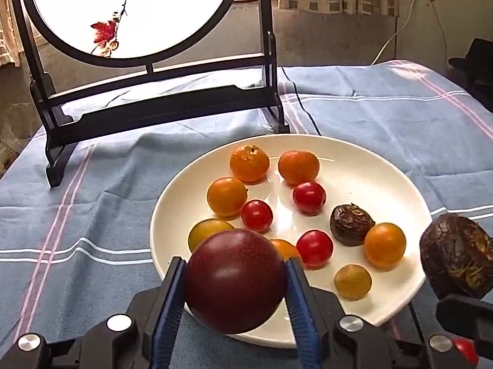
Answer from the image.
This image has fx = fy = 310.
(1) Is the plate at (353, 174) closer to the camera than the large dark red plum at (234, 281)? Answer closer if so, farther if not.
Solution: farther
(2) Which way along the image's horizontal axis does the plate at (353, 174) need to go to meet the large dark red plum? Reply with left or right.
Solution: left
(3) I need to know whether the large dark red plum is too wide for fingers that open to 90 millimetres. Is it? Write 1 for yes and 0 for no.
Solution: 0
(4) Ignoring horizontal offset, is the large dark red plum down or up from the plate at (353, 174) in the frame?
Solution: down
